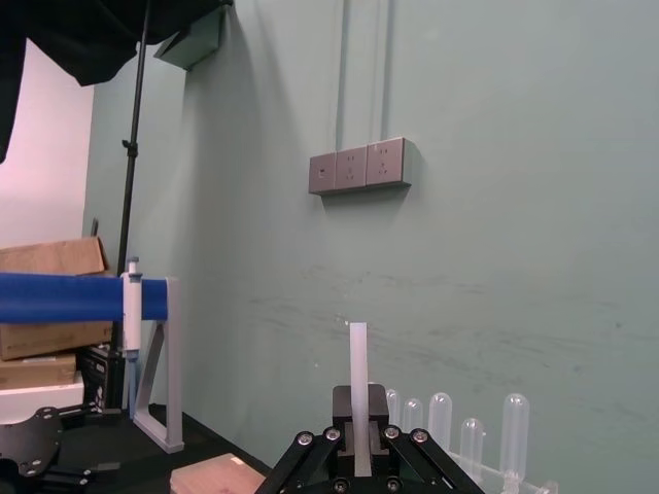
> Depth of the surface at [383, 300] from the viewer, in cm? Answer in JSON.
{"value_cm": 82.6}
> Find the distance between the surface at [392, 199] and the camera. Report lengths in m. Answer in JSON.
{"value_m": 0.833}
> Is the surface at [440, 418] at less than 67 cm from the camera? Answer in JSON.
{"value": true}
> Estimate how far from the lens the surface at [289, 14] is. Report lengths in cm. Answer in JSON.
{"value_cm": 113.5}
